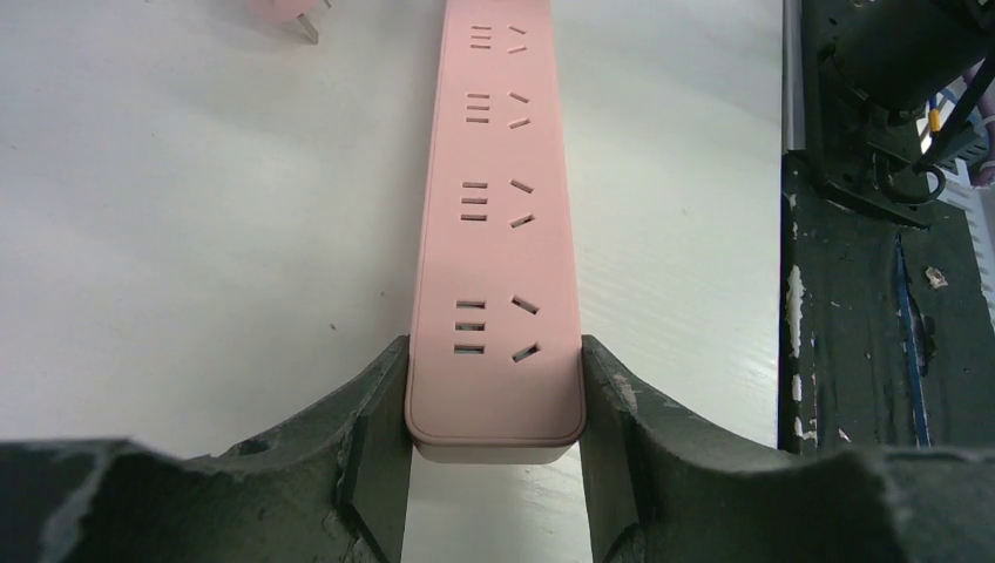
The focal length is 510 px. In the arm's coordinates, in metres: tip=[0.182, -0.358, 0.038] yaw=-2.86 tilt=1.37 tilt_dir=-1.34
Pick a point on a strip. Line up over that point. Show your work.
Strip: at (493, 236)
Where the gripper would land: (499, 346)
Error right in the picture ≈ -0.005 m
Error up in the picture ≈ 0.026 m
Picture right, in the arm's axes = (cos(yaw), sin(yaw)) = (cos(-2.86), sin(-2.86)) = (-0.961, -0.278)
Picture up, in the arm's axes = (-sin(yaw), cos(yaw)) = (0.278, -0.961)
Move = error right × picture right + error up × picture up = -0.005 × (-0.961, -0.278) + 0.026 × (0.278, -0.961) = (0.012, -0.024) m
New position = tip + move = (0.182, -0.358) + (0.012, -0.024) = (0.194, -0.382) m
Length of the move = √(0.012² + (-0.024)²) = 0.027 m
Lined up to begin with (within 0.02 m)? 0.027 ≥ 0.02, so no
